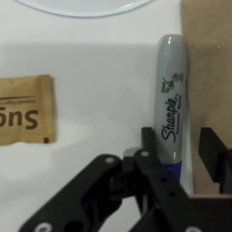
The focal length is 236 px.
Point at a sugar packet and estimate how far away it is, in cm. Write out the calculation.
Pixel: (6, 113)
Endpoints: (2, 78), (8, 145)
Apparent size = √((8 - 2)² + (145 - 78)²) = 67 px
Physical size ≈ 4.6 cm
Distance from the camera = focal length × physical size / apparent size = 236 × 4.6 / 67 = 16.2 cm
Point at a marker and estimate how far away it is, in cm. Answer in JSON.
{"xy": [170, 93], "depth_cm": 15.7}
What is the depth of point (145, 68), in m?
0.164
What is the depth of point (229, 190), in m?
0.111
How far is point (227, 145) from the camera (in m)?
0.181
